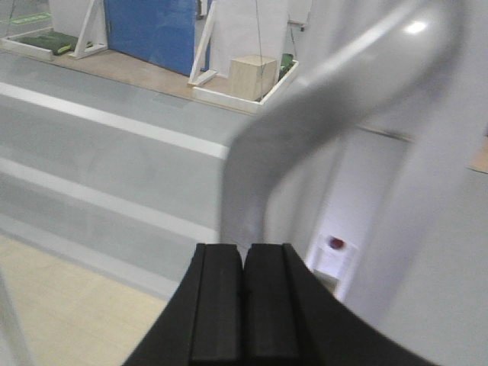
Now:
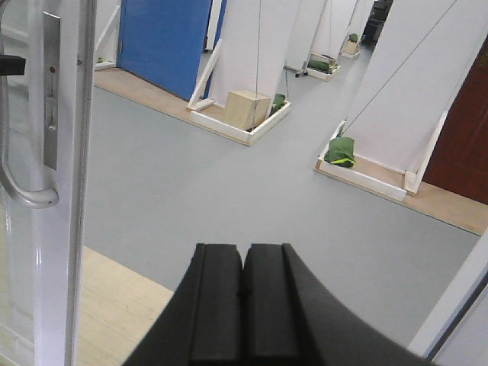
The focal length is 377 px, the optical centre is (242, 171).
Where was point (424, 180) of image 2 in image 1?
hidden
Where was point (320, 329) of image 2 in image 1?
on the gripper
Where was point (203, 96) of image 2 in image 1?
[205, 68]
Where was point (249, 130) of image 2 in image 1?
[259, 100]
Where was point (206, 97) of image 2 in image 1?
[207, 68]
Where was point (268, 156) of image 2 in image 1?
hidden
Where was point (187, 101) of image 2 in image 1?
[187, 76]
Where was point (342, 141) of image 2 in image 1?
hidden
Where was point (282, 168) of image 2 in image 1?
hidden
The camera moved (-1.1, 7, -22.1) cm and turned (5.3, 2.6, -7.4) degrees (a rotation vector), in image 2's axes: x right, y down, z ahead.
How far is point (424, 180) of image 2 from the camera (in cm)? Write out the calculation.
Match in image 1: hidden, so can't triangulate
Depth by eye ≈ 306.0 cm
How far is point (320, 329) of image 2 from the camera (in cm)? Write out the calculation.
Match in image 1: it moves with the camera, so can't triangulate
Depth by eye ≈ 7.2 cm
